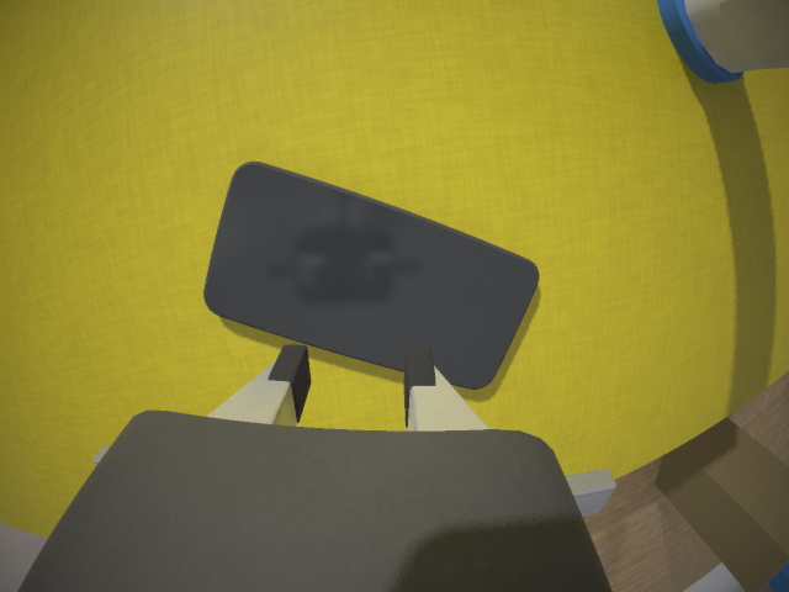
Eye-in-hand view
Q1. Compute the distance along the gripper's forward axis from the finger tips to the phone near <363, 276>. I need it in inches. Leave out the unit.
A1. 2.4

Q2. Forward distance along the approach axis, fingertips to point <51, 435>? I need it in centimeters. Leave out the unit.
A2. 3.0

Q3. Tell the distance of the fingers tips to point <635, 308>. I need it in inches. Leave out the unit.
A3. 7.5

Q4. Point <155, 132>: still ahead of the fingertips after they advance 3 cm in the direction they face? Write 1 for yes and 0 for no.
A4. 1

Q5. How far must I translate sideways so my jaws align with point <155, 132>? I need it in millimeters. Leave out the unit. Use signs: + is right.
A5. -105

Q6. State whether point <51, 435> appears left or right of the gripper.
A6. left

